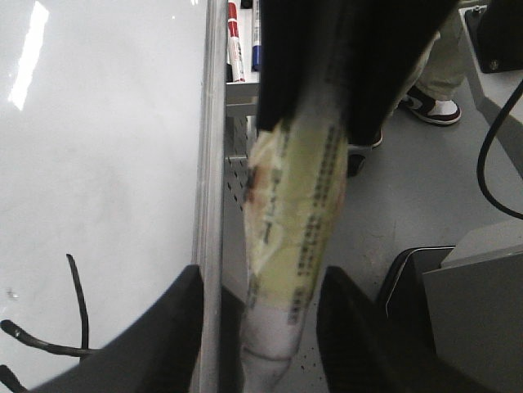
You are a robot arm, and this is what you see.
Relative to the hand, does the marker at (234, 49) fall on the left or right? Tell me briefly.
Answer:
In this image, the marker at (234, 49) sits on the gripper's left.
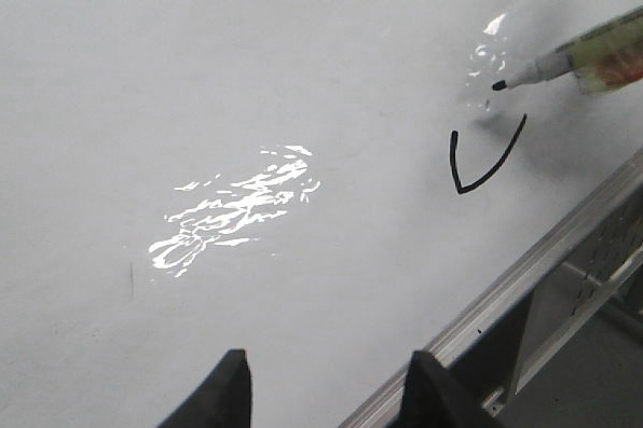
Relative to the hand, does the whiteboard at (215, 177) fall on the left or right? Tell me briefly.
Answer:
In this image, the whiteboard at (215, 177) sits on the gripper's left.
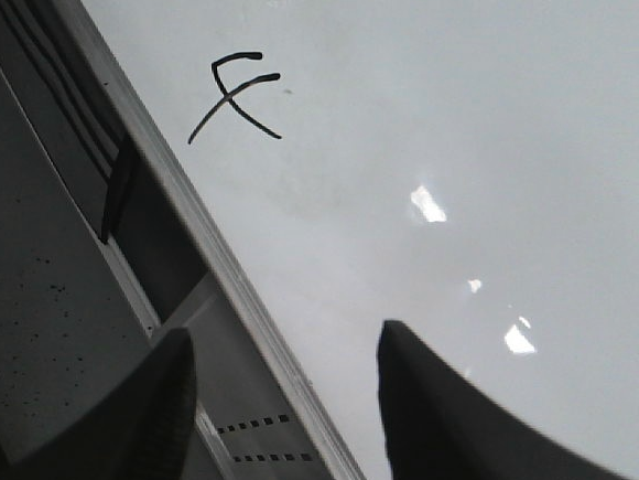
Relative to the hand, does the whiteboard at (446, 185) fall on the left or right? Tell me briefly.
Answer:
In this image, the whiteboard at (446, 185) sits on the gripper's right.
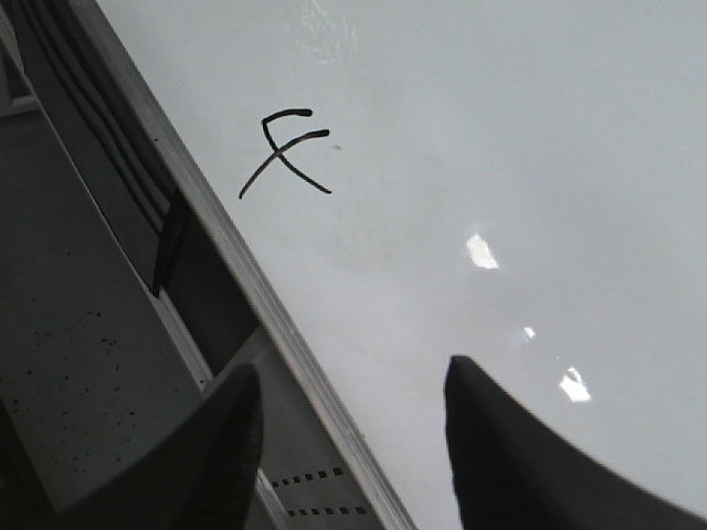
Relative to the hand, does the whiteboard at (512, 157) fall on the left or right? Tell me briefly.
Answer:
In this image, the whiteboard at (512, 157) sits on the gripper's right.
